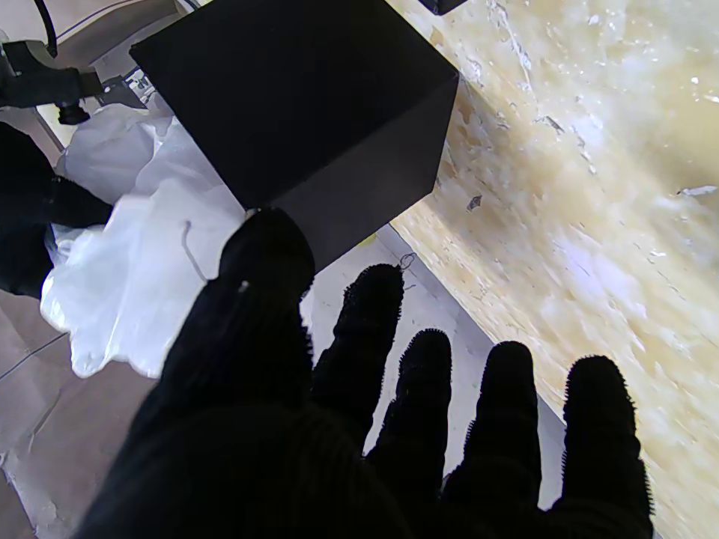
the box at [315, 112] depth (from camera) = 23.7 cm
pixel [65, 171] depth (from camera) = 26.7 cm
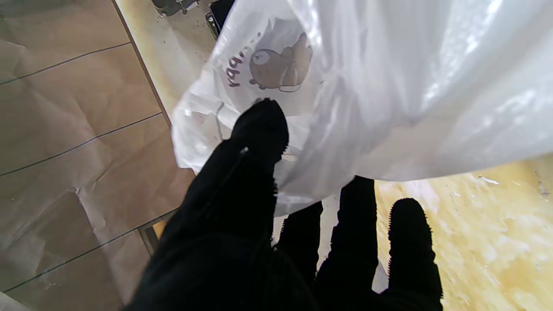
pixel [442, 195] depth (from camera) = 25.8 cm
pixel [22, 162] depth (from camera) = 50.7 cm
